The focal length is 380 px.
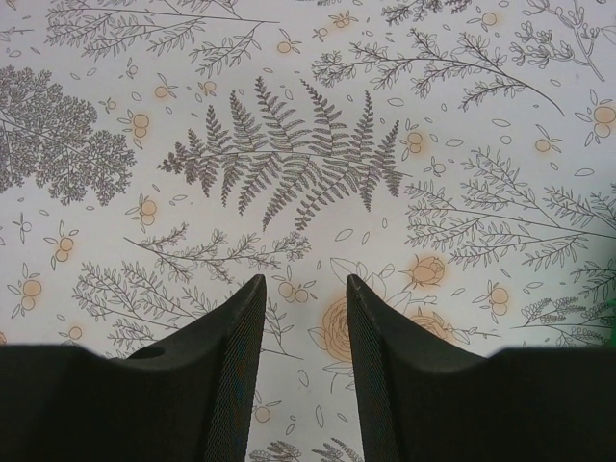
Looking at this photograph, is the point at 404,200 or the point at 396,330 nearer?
the point at 396,330

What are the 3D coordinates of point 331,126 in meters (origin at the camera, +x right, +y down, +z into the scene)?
(0.015, -0.070, 0.243)

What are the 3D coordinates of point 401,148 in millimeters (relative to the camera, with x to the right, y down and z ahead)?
(59, -55, 238)

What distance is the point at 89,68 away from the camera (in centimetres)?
26.0

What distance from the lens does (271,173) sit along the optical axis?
0.243 meters

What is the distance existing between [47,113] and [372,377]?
0.937 feet

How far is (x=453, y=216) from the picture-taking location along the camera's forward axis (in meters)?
0.232

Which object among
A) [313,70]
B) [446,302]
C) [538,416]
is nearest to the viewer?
[538,416]

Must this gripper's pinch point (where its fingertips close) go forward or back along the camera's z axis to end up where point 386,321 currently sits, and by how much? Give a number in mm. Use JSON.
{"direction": "back", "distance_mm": 53}

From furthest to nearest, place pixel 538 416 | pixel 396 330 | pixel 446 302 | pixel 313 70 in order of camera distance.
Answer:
pixel 313 70
pixel 446 302
pixel 396 330
pixel 538 416

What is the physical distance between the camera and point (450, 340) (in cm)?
22.5

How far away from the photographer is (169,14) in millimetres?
259

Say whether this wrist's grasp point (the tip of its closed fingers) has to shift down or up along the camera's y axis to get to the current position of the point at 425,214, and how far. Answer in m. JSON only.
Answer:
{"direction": "up", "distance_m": 0.032}

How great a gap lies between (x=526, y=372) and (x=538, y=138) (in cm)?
24.6

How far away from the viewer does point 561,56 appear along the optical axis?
23.7 cm

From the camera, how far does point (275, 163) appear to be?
24.4 cm

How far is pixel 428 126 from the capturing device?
0.239 meters

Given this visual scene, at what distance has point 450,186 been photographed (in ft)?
0.768

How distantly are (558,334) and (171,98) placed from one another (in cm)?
28.5

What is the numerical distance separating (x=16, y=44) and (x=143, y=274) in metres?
0.191

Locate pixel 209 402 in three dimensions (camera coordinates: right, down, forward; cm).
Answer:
(-1.8, 3.0, 6.8)

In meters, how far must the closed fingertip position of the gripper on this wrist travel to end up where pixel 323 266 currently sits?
0.087

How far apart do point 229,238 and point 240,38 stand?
13.5 centimetres

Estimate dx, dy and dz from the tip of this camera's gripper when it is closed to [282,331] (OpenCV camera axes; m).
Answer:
(-0.015, 0.040, 0.084)

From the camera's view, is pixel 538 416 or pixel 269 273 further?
pixel 269 273

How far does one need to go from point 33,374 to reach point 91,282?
243 mm
